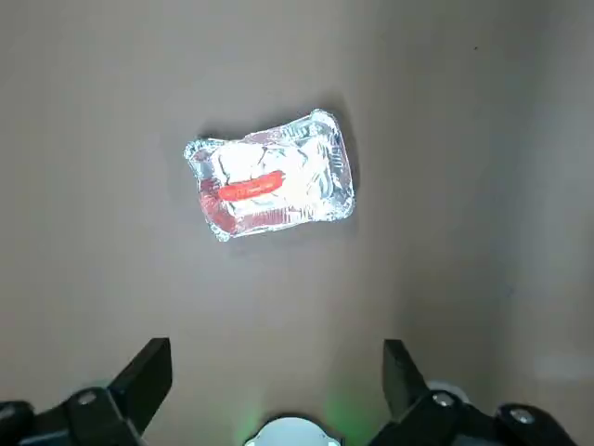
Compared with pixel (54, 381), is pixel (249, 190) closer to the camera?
Yes.
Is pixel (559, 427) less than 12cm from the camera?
Yes.
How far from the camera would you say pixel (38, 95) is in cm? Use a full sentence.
The camera is separated from pixel (38, 95) by 53.2cm.
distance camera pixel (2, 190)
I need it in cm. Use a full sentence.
Along the camera's viewing axis, pixel (2, 190) is 57.3cm out.
